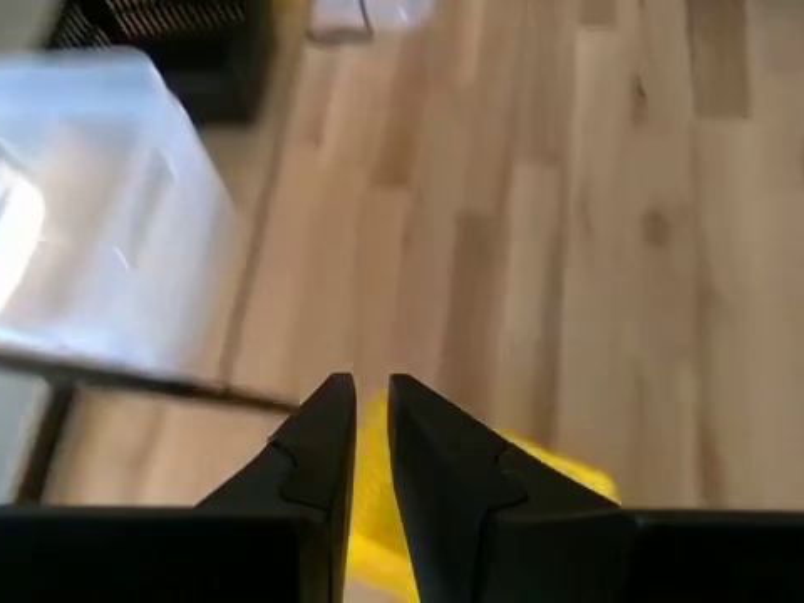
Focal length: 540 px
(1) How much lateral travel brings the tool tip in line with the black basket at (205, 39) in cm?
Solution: left by 10.6
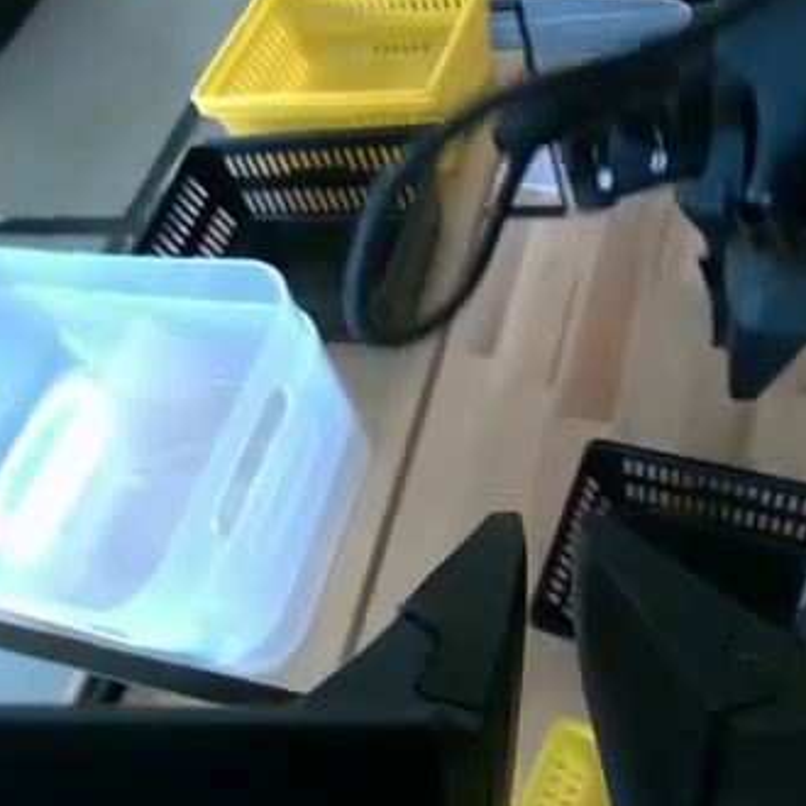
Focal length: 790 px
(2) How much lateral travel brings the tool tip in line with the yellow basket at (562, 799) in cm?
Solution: right by 2.3
